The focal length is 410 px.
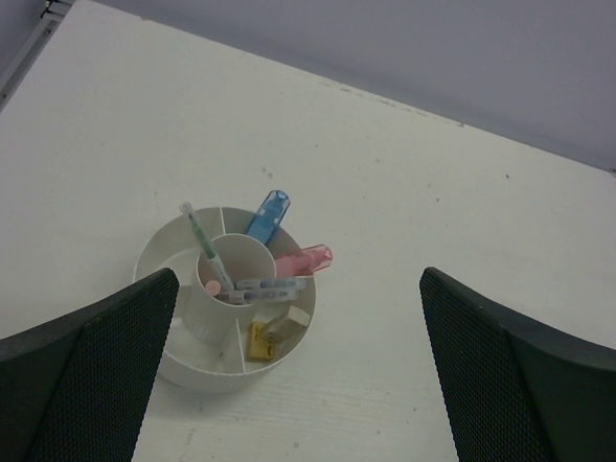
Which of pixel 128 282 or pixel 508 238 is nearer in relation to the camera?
pixel 128 282

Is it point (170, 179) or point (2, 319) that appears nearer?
point (2, 319)

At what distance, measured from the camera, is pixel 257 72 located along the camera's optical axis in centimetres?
62.9

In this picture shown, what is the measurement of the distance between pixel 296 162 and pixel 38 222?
0.305 m

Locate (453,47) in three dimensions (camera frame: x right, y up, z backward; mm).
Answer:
(242, 305, -666)

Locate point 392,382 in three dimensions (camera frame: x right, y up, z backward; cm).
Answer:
(9.1, -16.2, -43.4)

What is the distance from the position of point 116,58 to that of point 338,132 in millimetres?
323

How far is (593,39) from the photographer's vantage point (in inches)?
25.39

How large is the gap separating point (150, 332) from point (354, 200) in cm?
44.9

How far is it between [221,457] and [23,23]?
602 mm

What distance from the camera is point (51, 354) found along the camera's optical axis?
83 mm

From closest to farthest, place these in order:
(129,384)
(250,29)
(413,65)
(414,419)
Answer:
(129,384) → (414,419) → (250,29) → (413,65)

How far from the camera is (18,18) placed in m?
0.540

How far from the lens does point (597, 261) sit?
668 millimetres

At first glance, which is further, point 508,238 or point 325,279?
point 508,238

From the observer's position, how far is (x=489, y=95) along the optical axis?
2.435 feet

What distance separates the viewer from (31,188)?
16.32 inches

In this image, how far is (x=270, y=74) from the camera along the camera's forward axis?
636 millimetres

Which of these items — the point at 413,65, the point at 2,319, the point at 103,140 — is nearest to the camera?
the point at 2,319

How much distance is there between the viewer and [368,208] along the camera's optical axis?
0.556 m

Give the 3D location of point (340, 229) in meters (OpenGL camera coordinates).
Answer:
(0.041, 0.002, -0.520)

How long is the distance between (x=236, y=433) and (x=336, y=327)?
147 millimetres

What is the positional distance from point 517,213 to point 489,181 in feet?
0.229
